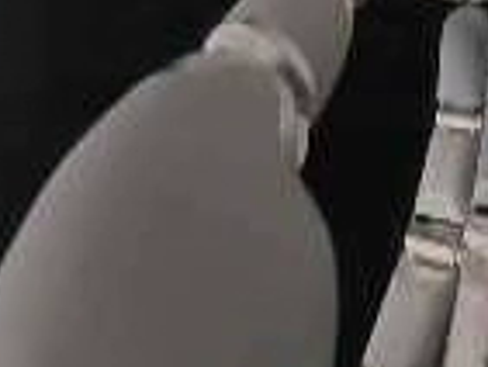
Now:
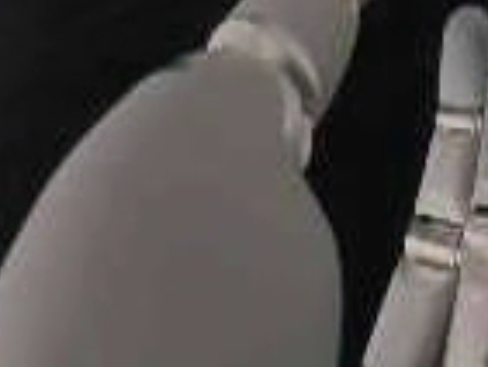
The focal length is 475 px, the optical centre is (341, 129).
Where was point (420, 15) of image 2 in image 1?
[426, 39]
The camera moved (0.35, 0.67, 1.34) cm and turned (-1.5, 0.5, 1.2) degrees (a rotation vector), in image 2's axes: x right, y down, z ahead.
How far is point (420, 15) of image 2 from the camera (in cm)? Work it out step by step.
Match in image 1: (426, 39)
Lens distortion: too large to triangulate
Depth ≈ 82.1 cm
